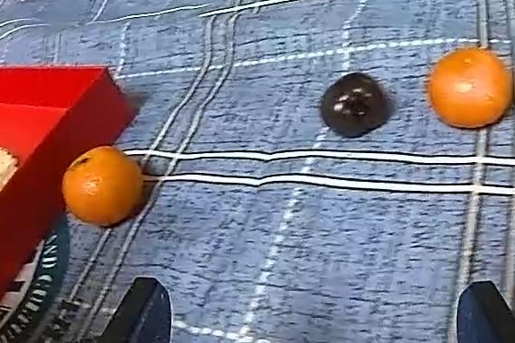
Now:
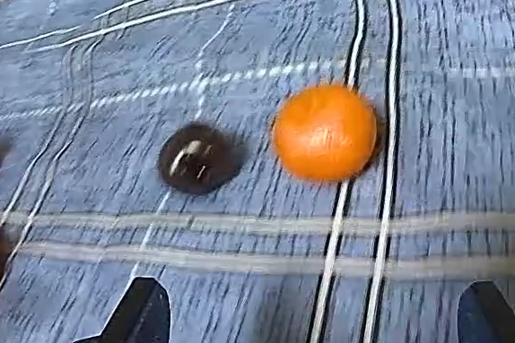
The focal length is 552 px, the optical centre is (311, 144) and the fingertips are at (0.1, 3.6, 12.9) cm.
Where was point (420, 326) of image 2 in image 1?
out of view
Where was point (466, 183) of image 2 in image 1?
out of view
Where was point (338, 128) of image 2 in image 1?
[487, 83]
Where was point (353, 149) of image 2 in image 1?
[498, 100]
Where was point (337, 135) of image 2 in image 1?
[487, 88]
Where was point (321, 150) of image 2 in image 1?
[473, 99]
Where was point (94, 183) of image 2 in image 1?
[245, 126]
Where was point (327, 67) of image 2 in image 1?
[463, 43]
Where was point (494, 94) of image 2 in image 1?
out of view
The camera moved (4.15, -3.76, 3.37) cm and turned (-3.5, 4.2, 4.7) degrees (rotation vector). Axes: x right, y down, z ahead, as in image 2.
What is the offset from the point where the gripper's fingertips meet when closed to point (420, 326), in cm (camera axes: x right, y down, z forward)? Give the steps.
Same point in image 1: out of view, so can't triangulate
Estimated depth: about 14.7 cm
Right of the camera: about 3.1 cm
Down from the camera: about 5.1 cm
From the fingertips = (right, down, depth) - fingertips = (3.1, 5.1, 14.7) - (0.1, 3.6, 12.9) = (3.0, 1.5, 1.8) cm
Would closing now pinch that exact spot? no
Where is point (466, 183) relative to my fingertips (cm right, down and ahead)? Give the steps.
Same point in image 1: out of view, so can't triangulate
Estimated depth: about 17.2 cm
Right of the camera: about 5.0 cm
Down from the camera: about 1.2 cm
From the fingertips = (right, down, depth) - fingertips = (5.0, 1.2, 17.2) - (0.1, 3.6, 12.9) = (4.9, -2.4, 4.3) cm
Would closing now pinch that exact spot? no
